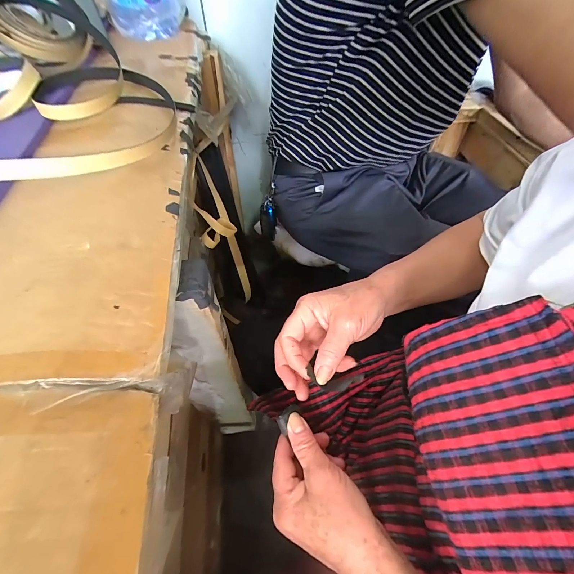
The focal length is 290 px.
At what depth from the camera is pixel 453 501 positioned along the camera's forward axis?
0.162m

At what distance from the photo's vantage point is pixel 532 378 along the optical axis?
0.516ft

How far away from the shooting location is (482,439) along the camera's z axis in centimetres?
16.3

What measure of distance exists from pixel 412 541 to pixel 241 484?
0.520m

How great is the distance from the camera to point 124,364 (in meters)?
0.196

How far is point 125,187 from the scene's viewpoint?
0.917ft

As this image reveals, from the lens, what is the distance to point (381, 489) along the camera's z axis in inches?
11.66

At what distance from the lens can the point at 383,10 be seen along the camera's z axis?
1.161ft

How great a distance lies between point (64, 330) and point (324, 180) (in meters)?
0.436

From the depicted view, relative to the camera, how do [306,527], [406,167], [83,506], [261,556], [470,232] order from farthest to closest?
[261,556] → [406,167] → [470,232] → [306,527] → [83,506]

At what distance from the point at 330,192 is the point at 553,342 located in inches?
16.43

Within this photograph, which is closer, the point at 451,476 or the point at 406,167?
the point at 451,476

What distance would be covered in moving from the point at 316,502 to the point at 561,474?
5.76 inches

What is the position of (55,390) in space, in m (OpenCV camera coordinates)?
(-0.138, 0.062, 0.172)

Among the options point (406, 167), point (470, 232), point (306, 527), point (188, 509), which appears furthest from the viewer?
point (406, 167)

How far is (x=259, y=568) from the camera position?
0.616 metres

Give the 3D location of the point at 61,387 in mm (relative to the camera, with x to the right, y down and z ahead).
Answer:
(-136, 61, 174)

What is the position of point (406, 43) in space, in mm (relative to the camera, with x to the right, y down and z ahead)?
(156, -318, 377)

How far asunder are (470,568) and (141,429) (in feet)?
0.647

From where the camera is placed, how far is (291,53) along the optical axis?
1.453 ft

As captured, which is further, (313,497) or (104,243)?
(104,243)

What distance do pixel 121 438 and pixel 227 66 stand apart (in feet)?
2.329
